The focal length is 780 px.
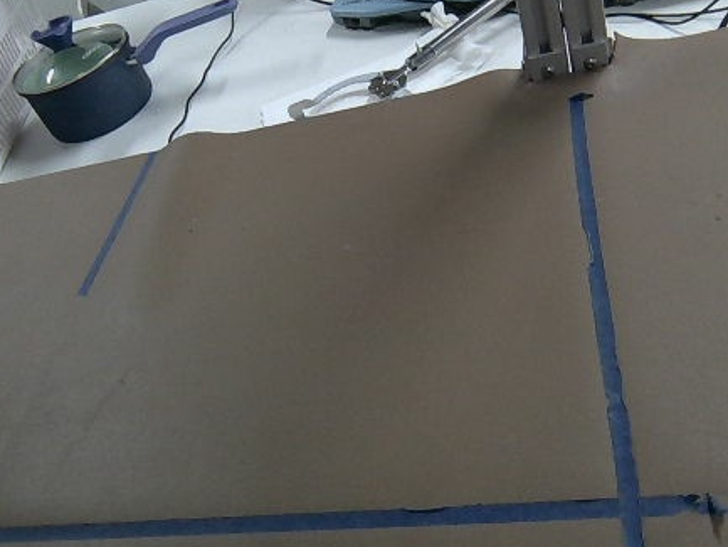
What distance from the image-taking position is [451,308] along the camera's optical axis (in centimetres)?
48.9

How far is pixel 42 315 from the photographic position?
0.629m

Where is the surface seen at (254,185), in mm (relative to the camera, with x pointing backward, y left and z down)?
(-663, 93, -75)

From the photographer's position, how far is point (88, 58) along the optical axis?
1041 mm

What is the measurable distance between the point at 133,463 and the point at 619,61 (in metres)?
0.466

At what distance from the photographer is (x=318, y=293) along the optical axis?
21.26 inches

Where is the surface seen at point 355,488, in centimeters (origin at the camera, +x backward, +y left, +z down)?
(-41.9, 0.5, 11.6)

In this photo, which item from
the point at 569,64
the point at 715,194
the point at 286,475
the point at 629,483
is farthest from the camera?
the point at 569,64

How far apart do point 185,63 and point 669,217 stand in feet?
2.775

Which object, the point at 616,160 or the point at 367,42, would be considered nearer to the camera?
the point at 616,160

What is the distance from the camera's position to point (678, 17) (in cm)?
81.1

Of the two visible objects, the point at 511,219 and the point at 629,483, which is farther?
the point at 511,219

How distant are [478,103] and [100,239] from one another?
1.136 ft

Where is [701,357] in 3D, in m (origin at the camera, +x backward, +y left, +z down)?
(-0.407, -0.177, 0.044)

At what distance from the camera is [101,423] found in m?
0.519

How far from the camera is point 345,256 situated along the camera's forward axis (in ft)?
1.831

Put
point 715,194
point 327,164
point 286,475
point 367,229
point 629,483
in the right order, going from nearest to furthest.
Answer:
point 629,483 → point 286,475 → point 715,194 → point 367,229 → point 327,164

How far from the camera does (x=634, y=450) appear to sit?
38.3 centimetres

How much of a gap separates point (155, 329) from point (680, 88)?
0.423 m

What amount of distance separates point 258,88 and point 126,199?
0.353m

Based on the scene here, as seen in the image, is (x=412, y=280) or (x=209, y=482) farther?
(x=412, y=280)

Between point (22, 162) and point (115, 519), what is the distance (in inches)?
29.79

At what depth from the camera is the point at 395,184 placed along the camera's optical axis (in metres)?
0.600
